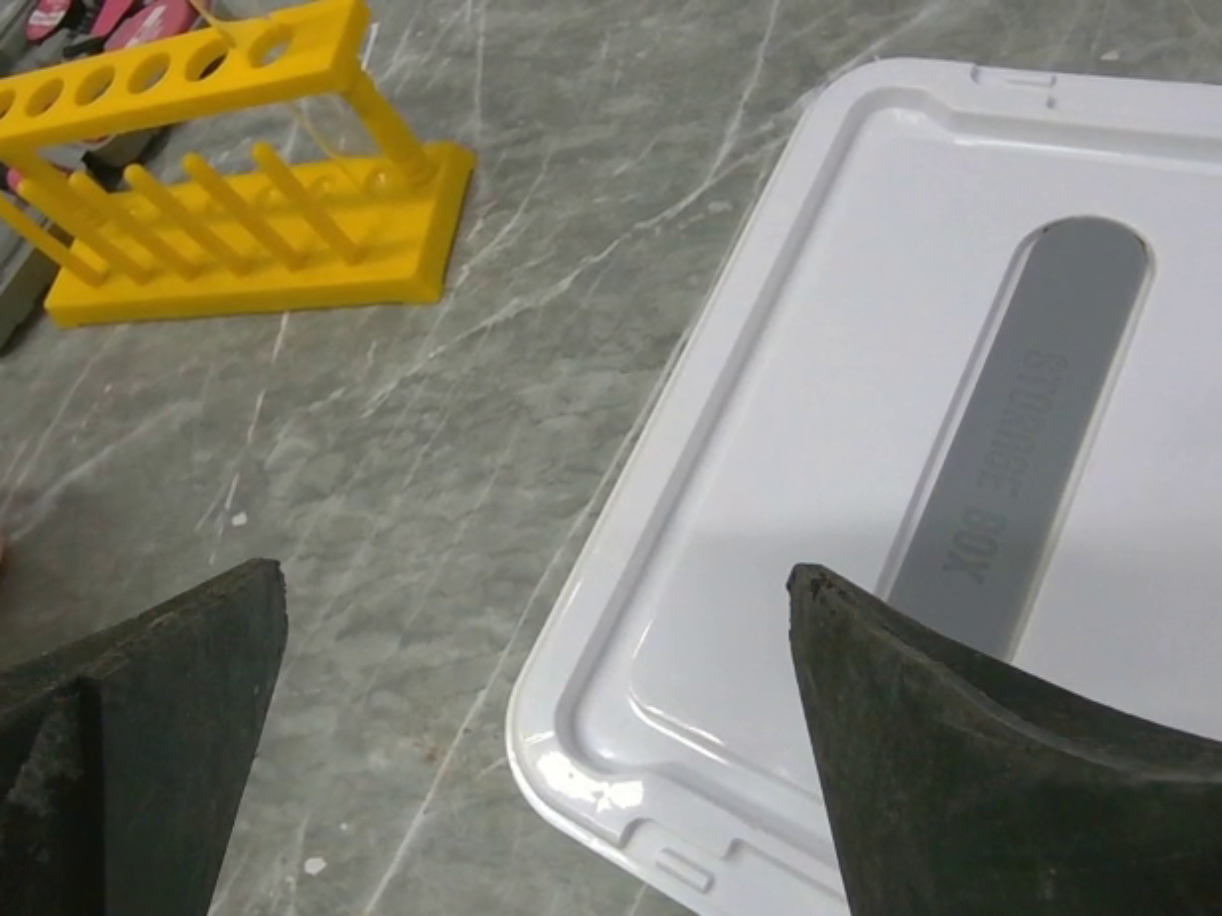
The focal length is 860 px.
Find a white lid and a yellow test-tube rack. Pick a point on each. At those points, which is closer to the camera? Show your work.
White lid: pixel (1209, 616), depth ≈ 20.8 cm
Yellow test-tube rack: pixel (324, 233), depth ≈ 36.5 cm
Depths: 20.8 < 36.5
Closer: white lid
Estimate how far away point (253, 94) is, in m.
0.32
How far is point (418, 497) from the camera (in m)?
0.33
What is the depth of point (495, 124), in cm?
39.8
